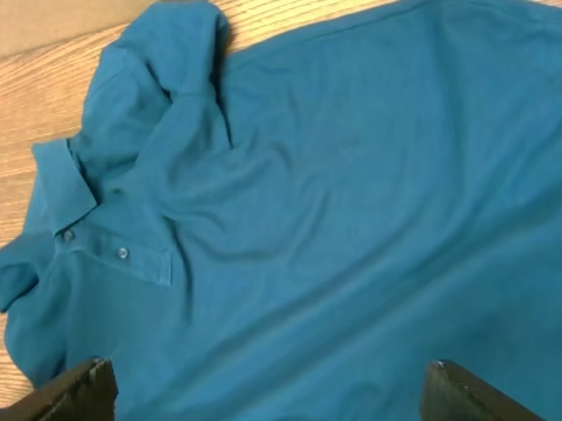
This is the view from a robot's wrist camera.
1. Looking at this photo, what's the depth of the surface at 555,284? Reply in plain English.
The range from the camera to the surface at 555,284 is 342 millimeters.
2. Depth of the surface at 260,97 from the viewer? Reply in plain English.
The surface at 260,97 sits 446 millimeters from the camera.
3. How far does the surface at 523,336 lie from the point of view of this shot? Reply in plain English.
Along the camera's viewing axis, the surface at 523,336 is 343 millimeters out.
4. How far is the surface at 137,118 away from the surface at 523,336? Reply in plain English.
A string stretched from the surface at 137,118 to the surface at 523,336 would measure 395 millimeters.
5. Check whether the distance from the camera to the surface at 244,380 exceeds 300 millimeters.
Yes.
